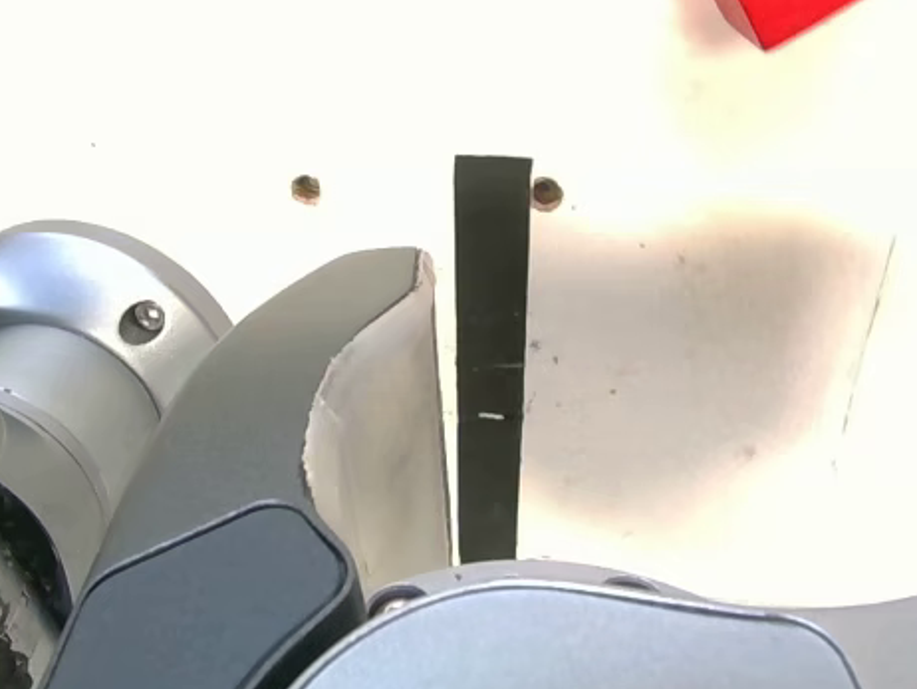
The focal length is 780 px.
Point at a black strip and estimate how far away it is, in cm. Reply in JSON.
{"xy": [491, 183], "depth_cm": 20.4}
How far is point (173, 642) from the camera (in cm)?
6.5
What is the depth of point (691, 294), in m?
0.211
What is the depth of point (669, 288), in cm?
21.1
